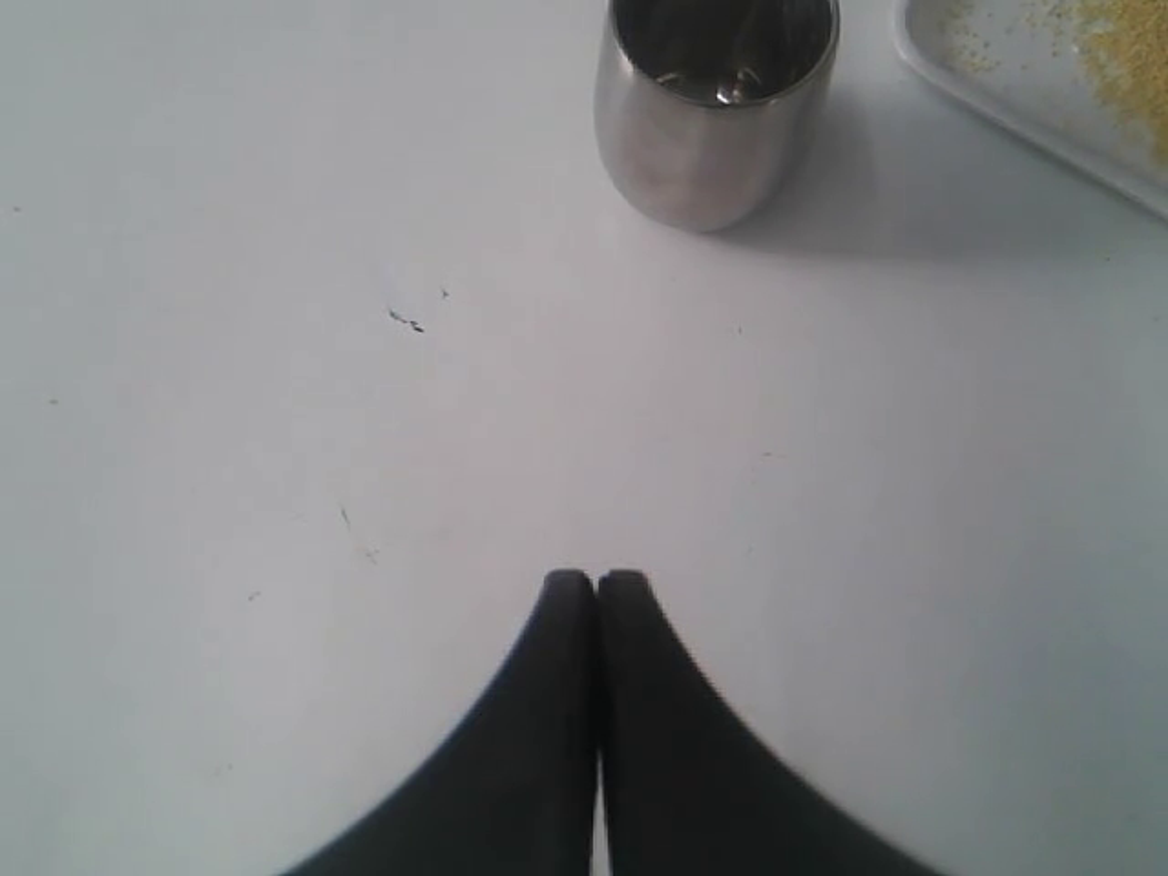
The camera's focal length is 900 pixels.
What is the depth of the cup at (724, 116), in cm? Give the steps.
Real size ≈ 6.7 cm
Edges: (595, 116), (811, 116)
Apparent size = 811 - 595 = 216 px
Distance from the camera = focal length · real size / apparent size = 900 · 6.7 / 216 = 27.9 cm
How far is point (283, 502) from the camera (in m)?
0.289
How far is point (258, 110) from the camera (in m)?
0.350
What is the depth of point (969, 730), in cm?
26.6
